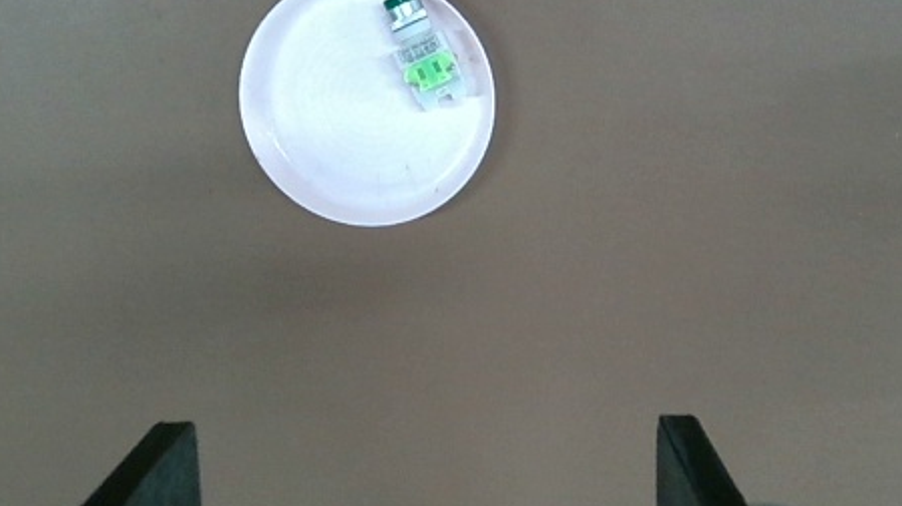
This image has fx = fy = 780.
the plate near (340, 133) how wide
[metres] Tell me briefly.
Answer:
The estimated width of the plate near (340, 133) is 0.187 metres.
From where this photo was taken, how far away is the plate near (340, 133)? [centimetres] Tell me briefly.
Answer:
The plate near (340, 133) appears at a camera distance of 57.9 centimetres.
